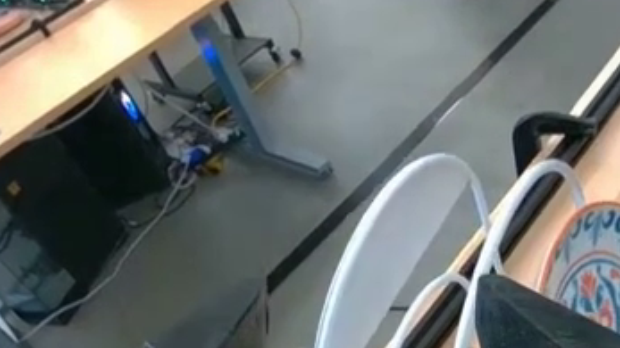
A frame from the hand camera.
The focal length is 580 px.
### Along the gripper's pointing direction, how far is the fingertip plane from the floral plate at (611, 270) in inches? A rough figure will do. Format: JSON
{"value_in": 7}

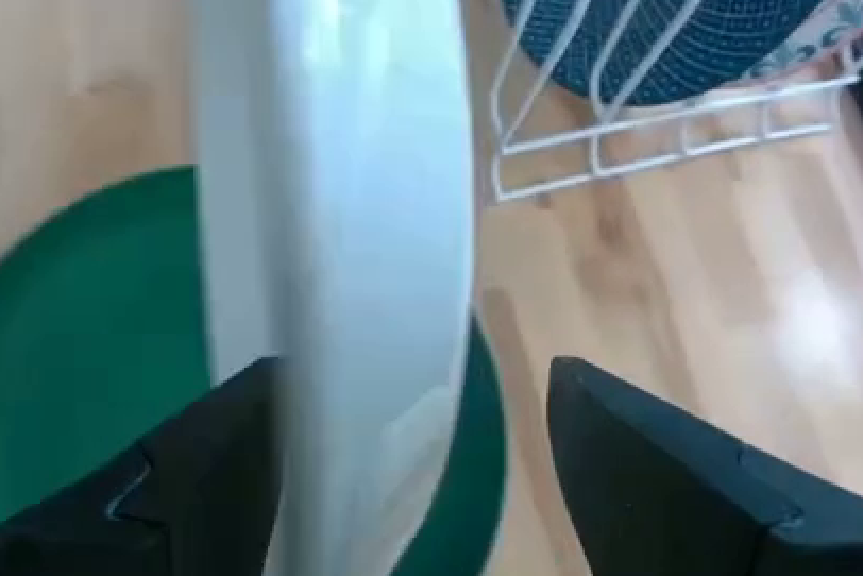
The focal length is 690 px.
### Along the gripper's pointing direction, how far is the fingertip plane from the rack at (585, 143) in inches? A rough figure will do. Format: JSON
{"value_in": 13}

